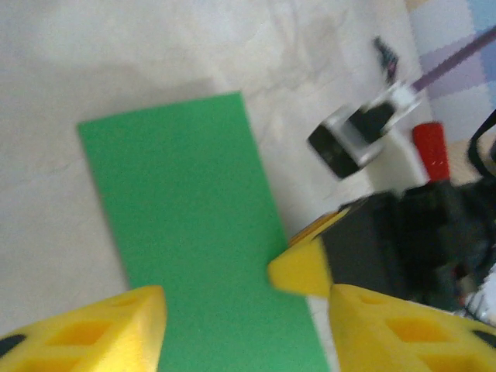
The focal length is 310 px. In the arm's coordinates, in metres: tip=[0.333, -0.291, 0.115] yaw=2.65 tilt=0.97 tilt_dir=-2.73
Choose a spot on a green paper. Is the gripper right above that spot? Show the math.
Green paper: pixel (194, 218)
Spot straight below the gripper: (128, 287)
Error right in the picture ~ 0.025 m
Error up in the picture ~ 0.036 m
Picture right, in the arm's axes = (cos(yaw), sin(yaw)) = (cos(2.65), sin(2.65)) = (-0.882, 0.472)
Picture up, in the arm's axes = (-sin(yaw), cos(yaw)) = (-0.472, -0.882)
Move = error right * picture right + error up * picture up = 0.025 * (-0.882, 0.472) + 0.036 * (-0.472, -0.882) = (-0.039, -0.020) m
New position = tip + move = (0.333, -0.291) + (-0.039, -0.020) = (0.294, -0.311) m
Length of the move = sqrt((-0.039)**2 + (-0.020)**2) = 0.044 m
Lined up (within 0.02 m)? 0.044 >= 0.02, so no
